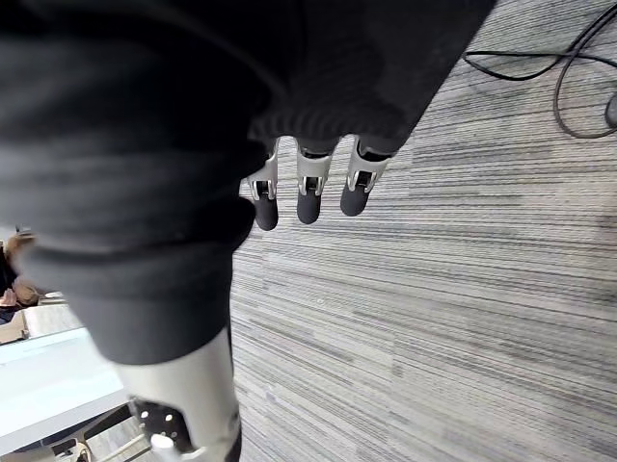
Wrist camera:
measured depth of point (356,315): 768 mm
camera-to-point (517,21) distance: 447 mm
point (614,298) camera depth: 428 mm
